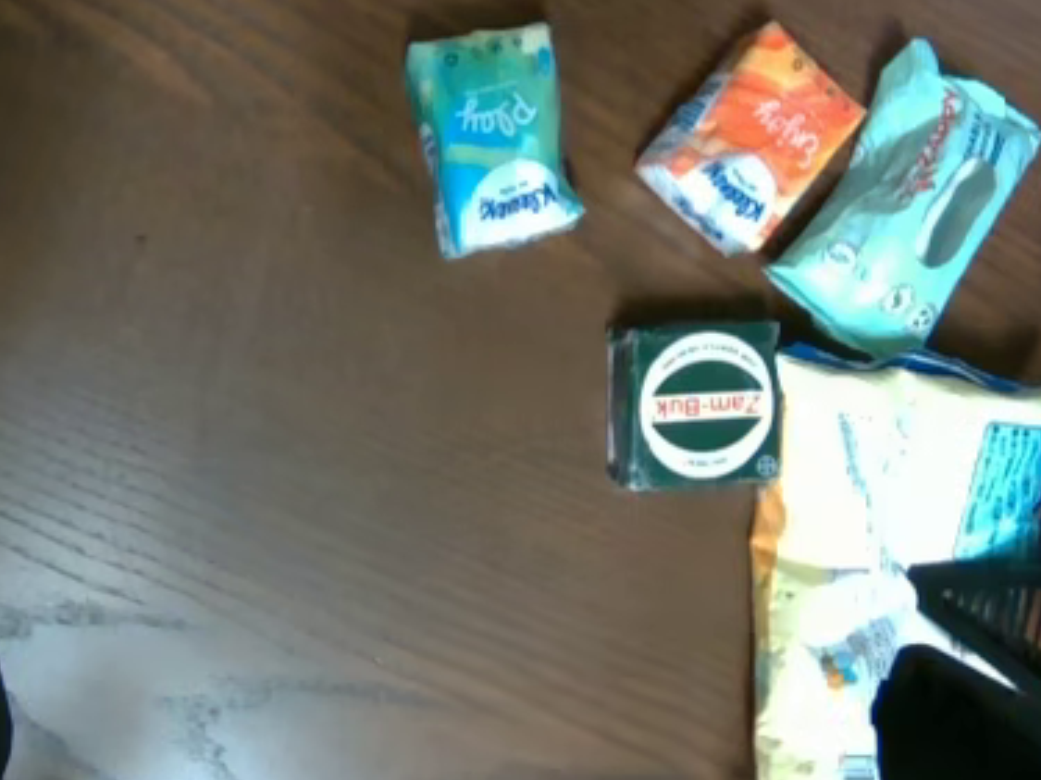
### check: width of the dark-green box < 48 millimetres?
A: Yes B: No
B

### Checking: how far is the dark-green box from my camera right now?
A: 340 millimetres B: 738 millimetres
A

